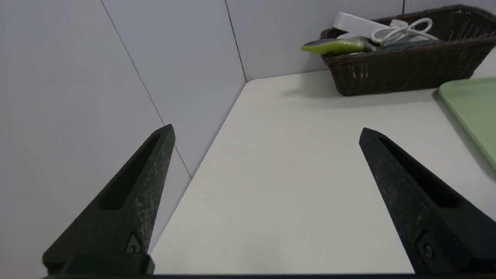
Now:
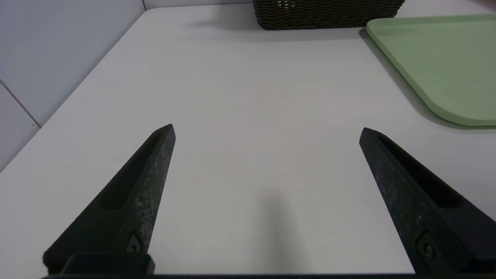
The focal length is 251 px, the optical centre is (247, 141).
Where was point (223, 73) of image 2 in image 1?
[311, 137]
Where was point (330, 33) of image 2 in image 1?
[403, 97]
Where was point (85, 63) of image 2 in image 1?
[213, 131]
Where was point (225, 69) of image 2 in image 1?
[312, 134]
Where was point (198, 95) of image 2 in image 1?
[293, 156]
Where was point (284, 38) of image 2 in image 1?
[360, 103]
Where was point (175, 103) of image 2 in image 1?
[277, 162]
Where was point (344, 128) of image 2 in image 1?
hidden
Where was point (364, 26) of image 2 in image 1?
[437, 88]
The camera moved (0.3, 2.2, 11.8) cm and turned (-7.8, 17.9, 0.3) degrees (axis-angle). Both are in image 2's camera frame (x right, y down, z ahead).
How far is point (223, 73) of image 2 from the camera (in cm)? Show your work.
In image 1: (311, 137)
Lens distortion: small
Corrected for the turn = (311, 137) rotated by (7.8, -17.9, -0.3) degrees = (231, 103)
Disparity in y = 103 - 73 = 30 px
Pixels from centre = 103 - 141 = -38 px
Depth = (focal length * move down - pixels from centre * move ahead) / disparity = (251 * 2.2 - (-38) * 11.8) / 30 = (552.2 - (-448.4)) / 30 = 1000.6 / 30 = 33.4 cm
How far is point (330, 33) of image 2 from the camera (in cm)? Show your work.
In image 1: (403, 97)
Lens distortion: small
Corrected for the turn = (403, 97) rotated by (7.8, -17.9, -0.3) degrees = (312, 68)
Disparity in y = 68 - 33 = 35 px
Pixels from centre = 68 - 141 = -73 px
Depth = (focal length * move down - pixels from centre * move ahead) / disparity = (251 * 2.2 - (-73) * 11.8) / 35 = (552.2 - (-861.4)) / 35 = 1413.6 / 35 = 40.4 cm
